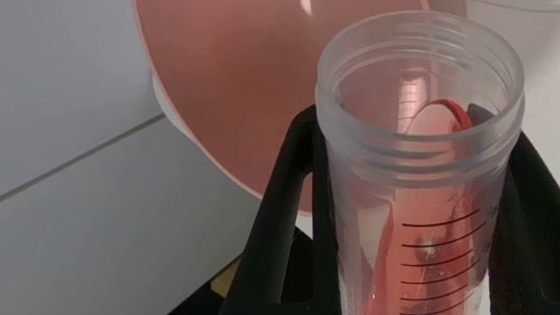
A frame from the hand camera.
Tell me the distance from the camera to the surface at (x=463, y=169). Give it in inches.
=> approximately 3.6 in
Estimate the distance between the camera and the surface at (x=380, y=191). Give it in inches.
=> approximately 3.9 in
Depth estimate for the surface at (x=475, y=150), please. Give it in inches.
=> approximately 3.6 in
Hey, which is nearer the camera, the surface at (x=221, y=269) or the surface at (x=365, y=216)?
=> the surface at (x=365, y=216)
